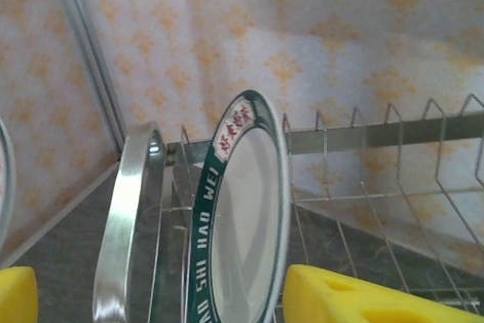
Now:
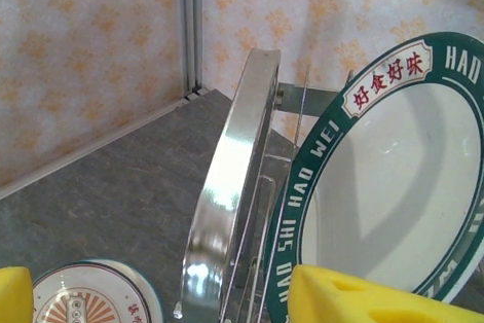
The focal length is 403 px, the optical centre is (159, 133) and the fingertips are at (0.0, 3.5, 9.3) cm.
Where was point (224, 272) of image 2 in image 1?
out of view
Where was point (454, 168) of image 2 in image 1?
[274, 196]
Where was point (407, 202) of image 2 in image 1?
[260, 227]
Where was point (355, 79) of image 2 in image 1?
[216, 130]
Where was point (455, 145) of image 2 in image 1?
[273, 177]
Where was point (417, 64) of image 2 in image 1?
[246, 114]
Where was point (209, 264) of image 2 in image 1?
out of view
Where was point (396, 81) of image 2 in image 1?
[240, 128]
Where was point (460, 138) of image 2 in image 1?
[274, 171]
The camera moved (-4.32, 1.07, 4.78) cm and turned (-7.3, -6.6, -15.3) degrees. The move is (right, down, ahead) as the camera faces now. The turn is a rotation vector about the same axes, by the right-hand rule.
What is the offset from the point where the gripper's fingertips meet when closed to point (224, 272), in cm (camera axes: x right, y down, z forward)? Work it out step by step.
Match in image 1: out of view, so can't triangulate
Estimated depth ≈ 17.5 cm
Right of the camera = (x − centre x) × depth ÷ focal length = (224 − 159) × 17.5 ÷ 403 = 2.8 cm
Down from the camera = (y − centre y) × depth ÷ focal length = (272 − 133) × 17.5 ÷ 403 = 6.0 cm
From the fingertips = (right, down, depth) − fingertips = (2.8, 6.0, 17.5) − (0.0, 3.5, 9.3) = (2.8, 2.5, 8.2) cm
Would the fingertips close on that exact spot? no
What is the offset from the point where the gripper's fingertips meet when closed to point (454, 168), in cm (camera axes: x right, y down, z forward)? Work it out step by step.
Match in image 1: (274, 196)
Lens distortion: small
Corrected for the turn = (274, 196) rotated by (7.3, 6.6, 15.3) degrees = (309, 181)
Parallax in x = 309 − 454 = -145 px
Pixels from centre = 309 − 159 = 150 px
Depth = (focal length × move right − pixels from centre × move ahead) ÷ parallax = (403 × (-4.32) − 150 × 4.78) ÷ (-145) = (-1740.96 − 717) ÷ (-145) = -2457.96 ÷ (-145) = 17.0 cm
Right of the camera ≈ 12.6 cm
Down from the camera ≈ 1.5 cm
From the fingertips = (right, down, depth) − fingertips = (12.6, 1.5, 17.0) − (0.0, 3.5, 9.3) = (12.6, -2.0, 7.7) cm
Would the fingertips close on that exact spot? no
